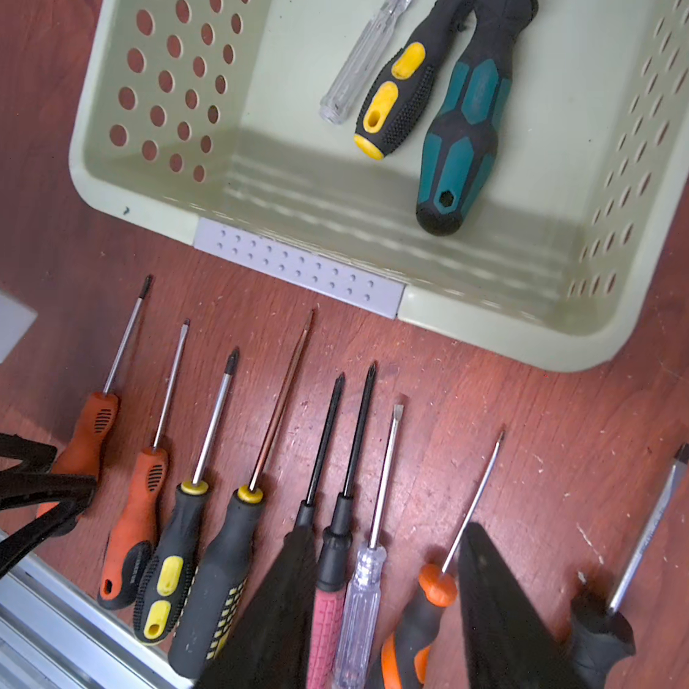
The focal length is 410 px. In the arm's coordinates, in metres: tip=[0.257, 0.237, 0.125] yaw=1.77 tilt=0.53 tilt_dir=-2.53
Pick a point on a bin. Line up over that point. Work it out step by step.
Bin: pixel (522, 330)
Going straight down, the gripper lands at: (451, 431)
Error right in the picture ~ 0.029 m
Error up in the picture ~ 0.048 m
Picture right, in the arm's axes = (cos(yaw), sin(yaw)) = (cos(1.77), sin(1.77)) = (-0.198, 0.980)
Picture up, in the arm's axes = (-sin(yaw), cos(yaw)) = (-0.980, -0.198)
Move = error right * picture right + error up * picture up = 0.029 * (-0.198, 0.980) + 0.048 * (-0.980, -0.198) = (-0.053, 0.019) m
New position = tip + move = (0.257, 0.237) + (-0.053, 0.019) = (0.204, 0.256) m
Length of the move = sqrt((-0.053)**2 + 0.019**2) = 0.056 m
Lined up before the move (within 0.02 m)? 0.056 >= 0.02, so no
